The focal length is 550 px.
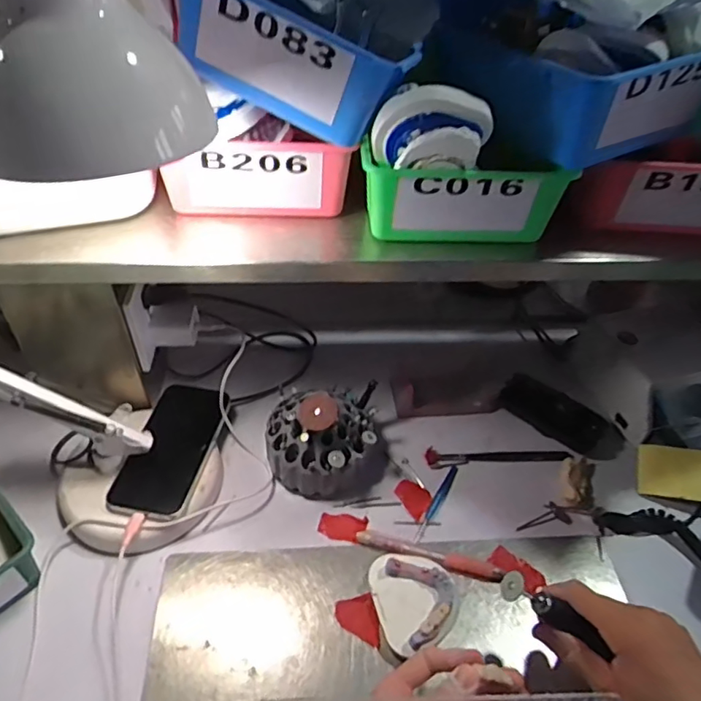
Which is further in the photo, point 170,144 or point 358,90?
point 358,90

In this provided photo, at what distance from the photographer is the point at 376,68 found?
331mm

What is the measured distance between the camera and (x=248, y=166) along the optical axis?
400mm

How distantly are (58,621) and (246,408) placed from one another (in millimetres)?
261

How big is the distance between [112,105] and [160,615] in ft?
1.267

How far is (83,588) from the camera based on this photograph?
1.500 ft

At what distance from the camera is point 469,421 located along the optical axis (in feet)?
2.048

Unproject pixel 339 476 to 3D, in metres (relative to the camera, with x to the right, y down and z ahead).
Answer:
(-0.010, 0.118, 0.512)

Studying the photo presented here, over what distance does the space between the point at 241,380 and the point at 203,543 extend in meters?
0.206

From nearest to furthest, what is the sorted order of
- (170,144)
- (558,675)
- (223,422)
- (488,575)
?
(170,144), (558,675), (488,575), (223,422)

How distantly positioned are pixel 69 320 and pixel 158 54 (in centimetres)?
40.9

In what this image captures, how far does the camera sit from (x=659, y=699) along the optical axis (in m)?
0.344

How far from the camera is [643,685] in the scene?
1.148 ft

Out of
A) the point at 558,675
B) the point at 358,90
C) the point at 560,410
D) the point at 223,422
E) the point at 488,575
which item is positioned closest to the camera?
the point at 358,90

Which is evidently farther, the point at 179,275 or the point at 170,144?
the point at 179,275

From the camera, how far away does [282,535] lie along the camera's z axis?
1.697ft

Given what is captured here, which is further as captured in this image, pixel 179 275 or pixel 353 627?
pixel 353 627

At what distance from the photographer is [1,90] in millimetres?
245

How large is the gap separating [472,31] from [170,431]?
1.417ft

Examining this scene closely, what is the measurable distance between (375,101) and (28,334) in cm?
46.2

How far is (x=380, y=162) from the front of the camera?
375 millimetres

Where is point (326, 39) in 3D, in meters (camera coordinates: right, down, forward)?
(-0.014, -0.185, 0.327)

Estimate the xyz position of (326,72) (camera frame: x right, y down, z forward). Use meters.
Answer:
(-0.015, -0.171, 0.337)
